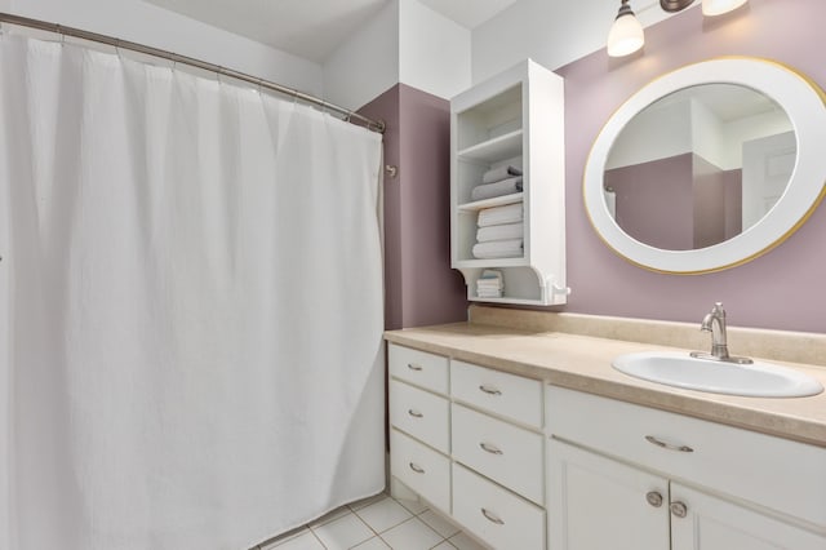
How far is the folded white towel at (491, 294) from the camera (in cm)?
184.3
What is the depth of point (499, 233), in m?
1.690
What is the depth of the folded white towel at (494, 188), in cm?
168.0
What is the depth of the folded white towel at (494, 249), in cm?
169.2
